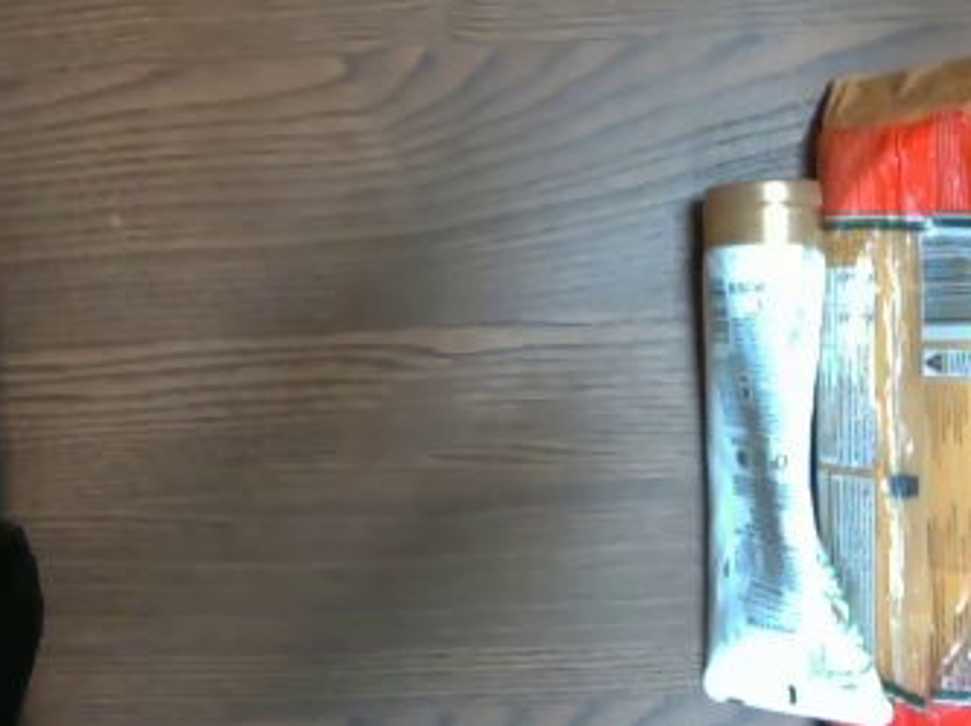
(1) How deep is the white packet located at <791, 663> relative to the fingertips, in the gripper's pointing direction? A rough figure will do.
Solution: 0.18 metres along the approach axis.
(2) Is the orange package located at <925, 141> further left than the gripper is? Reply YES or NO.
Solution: NO
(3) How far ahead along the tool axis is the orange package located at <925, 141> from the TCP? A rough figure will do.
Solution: About 0.28 metres, forward only.
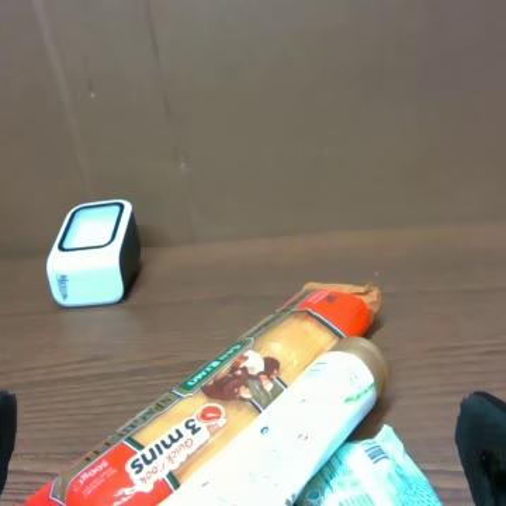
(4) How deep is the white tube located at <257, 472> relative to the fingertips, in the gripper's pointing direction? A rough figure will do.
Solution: 0.10 metres along the approach axis.
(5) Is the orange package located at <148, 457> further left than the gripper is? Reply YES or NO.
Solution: YES
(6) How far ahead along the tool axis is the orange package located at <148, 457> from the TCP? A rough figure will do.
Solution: About 0.12 metres, forward only.
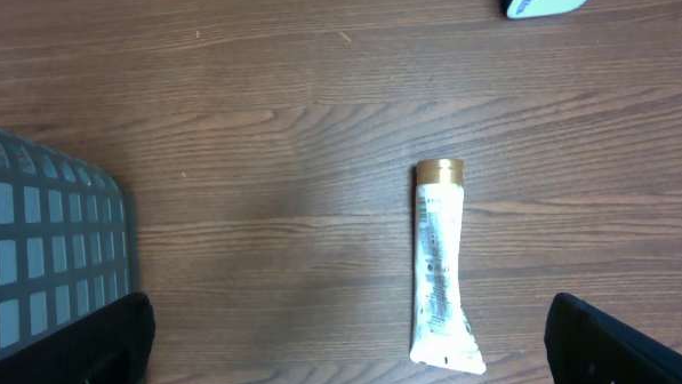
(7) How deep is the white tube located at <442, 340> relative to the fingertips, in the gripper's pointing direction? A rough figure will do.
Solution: 0.19 metres along the approach axis.
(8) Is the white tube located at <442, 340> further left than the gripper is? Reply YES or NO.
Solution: NO
